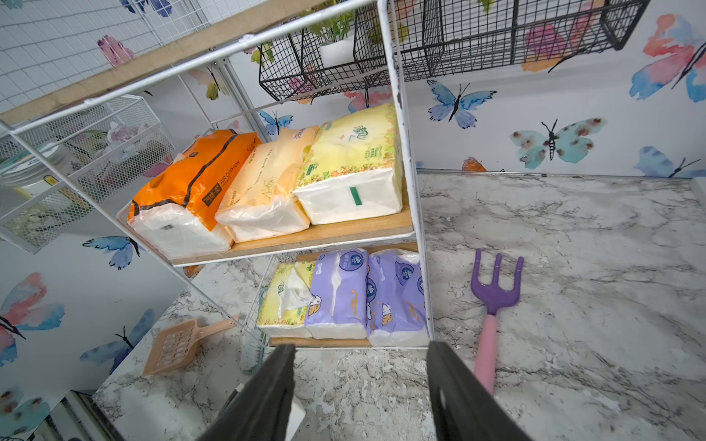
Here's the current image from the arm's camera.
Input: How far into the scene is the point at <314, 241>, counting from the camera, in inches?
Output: It's 9.5 in away.
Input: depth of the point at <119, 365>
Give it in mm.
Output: The depth is 587 mm.
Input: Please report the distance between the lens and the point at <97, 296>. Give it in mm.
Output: 548 mm, roughly.
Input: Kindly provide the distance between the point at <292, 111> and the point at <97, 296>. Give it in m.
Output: Roughly 0.638 m in a straight line.
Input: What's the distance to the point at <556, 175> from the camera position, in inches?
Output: It's roughly 21.4 in from the lens.
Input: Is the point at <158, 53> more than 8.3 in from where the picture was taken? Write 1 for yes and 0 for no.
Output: 0
